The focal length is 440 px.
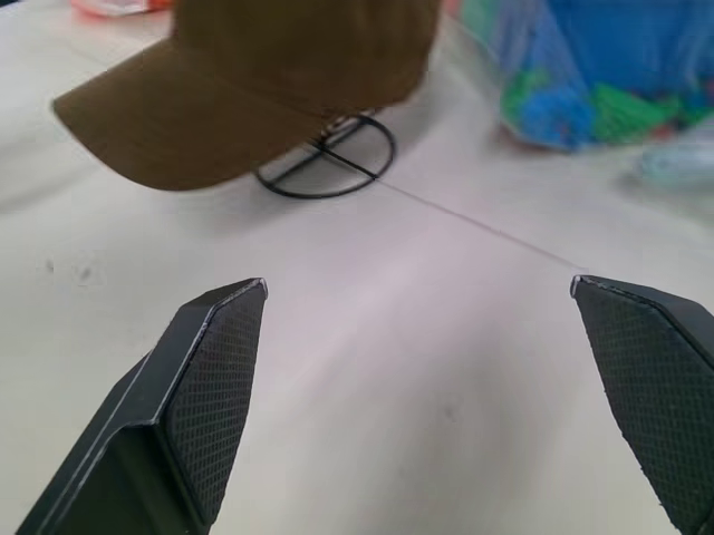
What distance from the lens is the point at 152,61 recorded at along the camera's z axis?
0.791ft

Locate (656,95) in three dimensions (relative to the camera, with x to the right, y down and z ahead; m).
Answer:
(0.228, -0.128, 0.325)

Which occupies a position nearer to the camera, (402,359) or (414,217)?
(402,359)

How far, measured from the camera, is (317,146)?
0.377 m

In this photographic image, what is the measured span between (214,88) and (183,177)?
5.1 cm

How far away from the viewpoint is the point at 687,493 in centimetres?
6.6

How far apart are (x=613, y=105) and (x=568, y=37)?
6.1cm

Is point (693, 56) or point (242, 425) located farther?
point (693, 56)

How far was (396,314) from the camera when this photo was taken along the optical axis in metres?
0.262

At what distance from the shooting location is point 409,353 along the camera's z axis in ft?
0.793

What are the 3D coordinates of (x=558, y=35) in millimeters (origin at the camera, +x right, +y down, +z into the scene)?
(144, -161, 302)

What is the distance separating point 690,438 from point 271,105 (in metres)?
0.232

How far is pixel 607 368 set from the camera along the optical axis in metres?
0.090

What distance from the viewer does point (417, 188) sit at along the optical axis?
339 millimetres

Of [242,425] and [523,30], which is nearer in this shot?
[242,425]

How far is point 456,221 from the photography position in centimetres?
31.5

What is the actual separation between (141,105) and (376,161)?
0.183 m
